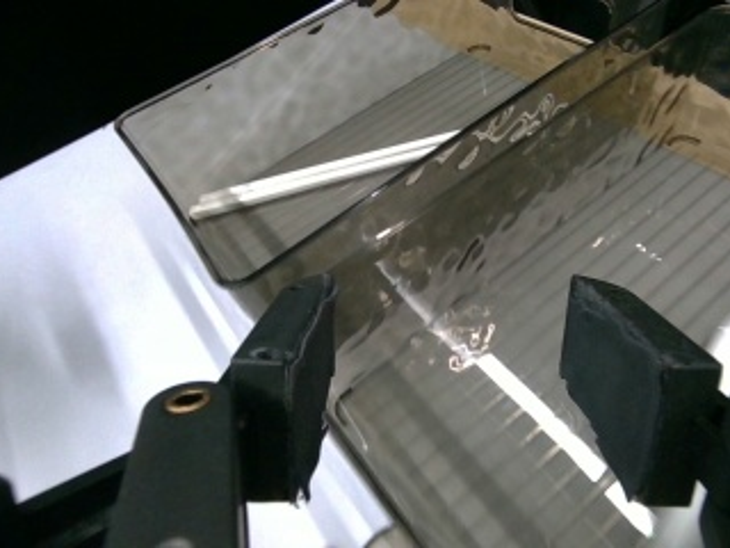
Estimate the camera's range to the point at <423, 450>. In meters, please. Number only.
0.207
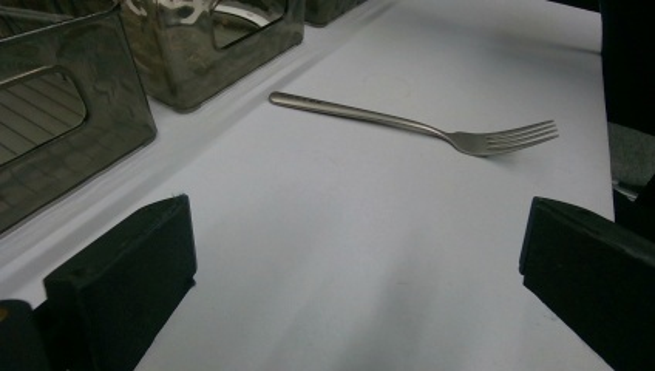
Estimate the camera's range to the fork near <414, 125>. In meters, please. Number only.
0.236
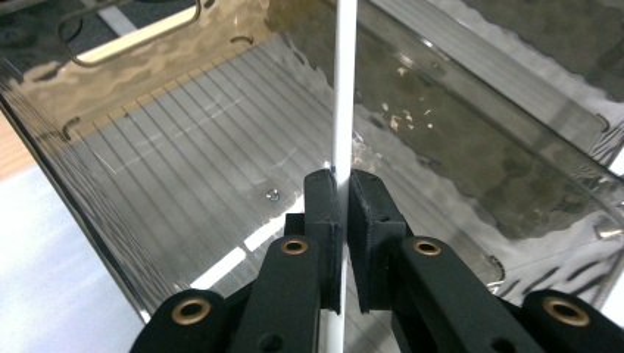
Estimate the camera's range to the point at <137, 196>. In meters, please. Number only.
0.191
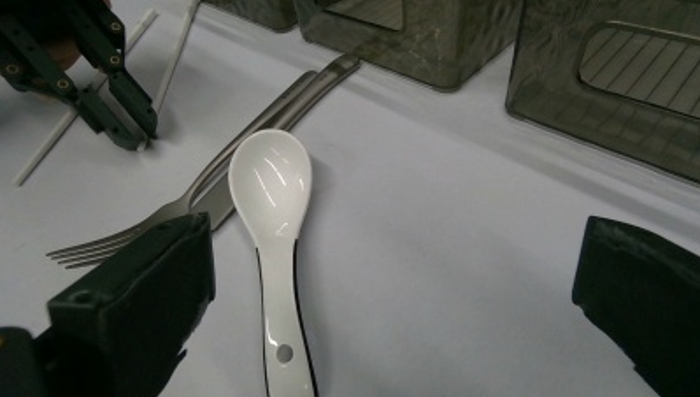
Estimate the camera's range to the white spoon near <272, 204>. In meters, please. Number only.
0.184
